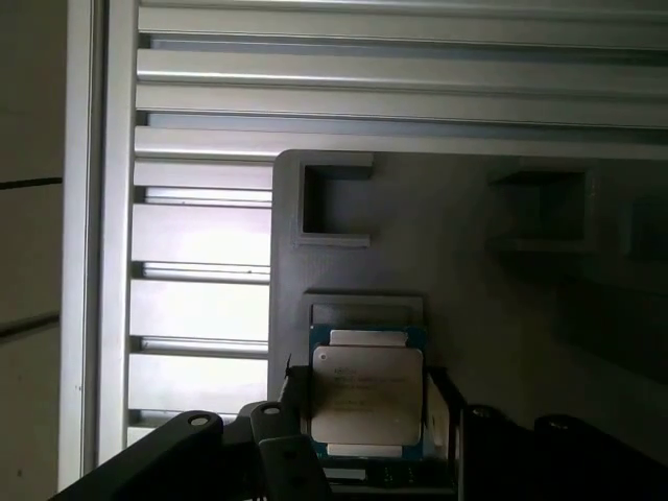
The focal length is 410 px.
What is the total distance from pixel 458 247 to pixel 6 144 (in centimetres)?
126.4

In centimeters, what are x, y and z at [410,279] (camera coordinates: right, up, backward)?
(3.8, -1.2, -20.7)

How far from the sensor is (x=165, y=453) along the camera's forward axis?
88 millimetres

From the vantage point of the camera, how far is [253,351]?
8.55 inches

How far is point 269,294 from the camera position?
20.8 cm

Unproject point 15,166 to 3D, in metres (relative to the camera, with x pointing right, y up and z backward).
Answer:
(-0.821, 0.229, -1.048)

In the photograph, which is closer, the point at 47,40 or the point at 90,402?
the point at 90,402

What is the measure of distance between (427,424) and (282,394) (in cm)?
6.1

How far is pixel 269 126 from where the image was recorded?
0.214 meters

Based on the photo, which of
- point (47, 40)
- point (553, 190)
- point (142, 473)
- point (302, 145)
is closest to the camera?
point (142, 473)

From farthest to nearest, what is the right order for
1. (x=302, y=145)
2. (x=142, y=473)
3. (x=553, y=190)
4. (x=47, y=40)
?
(x=47, y=40)
(x=302, y=145)
(x=553, y=190)
(x=142, y=473)

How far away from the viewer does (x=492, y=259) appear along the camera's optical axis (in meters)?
0.206

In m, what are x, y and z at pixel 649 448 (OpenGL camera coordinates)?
(0.163, -0.100, -0.211)

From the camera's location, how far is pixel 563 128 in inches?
8.30

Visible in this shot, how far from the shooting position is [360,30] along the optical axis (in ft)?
0.691

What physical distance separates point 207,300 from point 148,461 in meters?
0.136

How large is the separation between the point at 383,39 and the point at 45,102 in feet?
3.811

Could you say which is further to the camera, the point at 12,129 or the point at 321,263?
the point at 12,129

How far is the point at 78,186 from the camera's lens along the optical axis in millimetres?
214

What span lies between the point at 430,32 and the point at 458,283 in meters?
0.129

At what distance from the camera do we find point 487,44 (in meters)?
0.210

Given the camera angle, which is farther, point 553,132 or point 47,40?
point 47,40

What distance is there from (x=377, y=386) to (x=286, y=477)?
0.078 meters
